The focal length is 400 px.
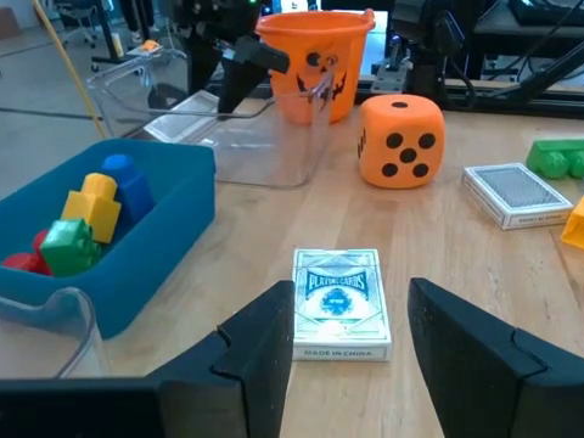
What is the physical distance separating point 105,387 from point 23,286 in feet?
0.857

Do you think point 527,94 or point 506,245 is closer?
point 506,245

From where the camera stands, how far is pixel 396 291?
0.975ft

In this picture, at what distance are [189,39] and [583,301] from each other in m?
0.471

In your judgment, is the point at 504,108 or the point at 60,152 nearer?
the point at 504,108

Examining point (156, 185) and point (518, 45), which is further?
point (518, 45)

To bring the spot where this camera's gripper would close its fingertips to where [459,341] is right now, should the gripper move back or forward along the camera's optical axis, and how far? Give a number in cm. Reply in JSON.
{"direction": "back", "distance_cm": 3.5}

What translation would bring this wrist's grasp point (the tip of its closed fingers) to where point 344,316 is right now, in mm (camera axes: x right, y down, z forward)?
(19, 44, 147)

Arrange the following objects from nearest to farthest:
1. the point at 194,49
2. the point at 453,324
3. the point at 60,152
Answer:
the point at 453,324 < the point at 194,49 < the point at 60,152

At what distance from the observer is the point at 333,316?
25.6 cm

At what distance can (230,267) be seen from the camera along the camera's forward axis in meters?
0.331

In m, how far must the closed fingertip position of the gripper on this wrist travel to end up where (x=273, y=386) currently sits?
0.038

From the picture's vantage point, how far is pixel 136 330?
281mm

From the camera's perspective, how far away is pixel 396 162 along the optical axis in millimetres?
397

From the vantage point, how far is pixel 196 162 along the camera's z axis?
37.3 centimetres

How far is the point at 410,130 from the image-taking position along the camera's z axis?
1.241 feet

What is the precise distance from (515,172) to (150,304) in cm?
37.2

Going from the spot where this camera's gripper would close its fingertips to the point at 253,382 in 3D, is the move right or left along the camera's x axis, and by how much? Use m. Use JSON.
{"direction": "left", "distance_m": 0.022}

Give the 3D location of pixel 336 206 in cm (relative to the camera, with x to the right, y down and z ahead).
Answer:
(4.5, -1.3, 39.8)

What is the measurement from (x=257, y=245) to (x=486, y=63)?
83.0cm

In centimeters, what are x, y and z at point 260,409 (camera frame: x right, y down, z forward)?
(-0.5, 3.4, 6.9)

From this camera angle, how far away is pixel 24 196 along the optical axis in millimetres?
329

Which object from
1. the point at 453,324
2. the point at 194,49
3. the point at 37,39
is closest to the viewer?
the point at 453,324

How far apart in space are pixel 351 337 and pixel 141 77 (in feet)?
1.458

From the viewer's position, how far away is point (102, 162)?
394 millimetres

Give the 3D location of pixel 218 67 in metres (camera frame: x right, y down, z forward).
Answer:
(-0.102, -0.210, 0.554)

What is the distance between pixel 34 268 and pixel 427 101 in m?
0.384
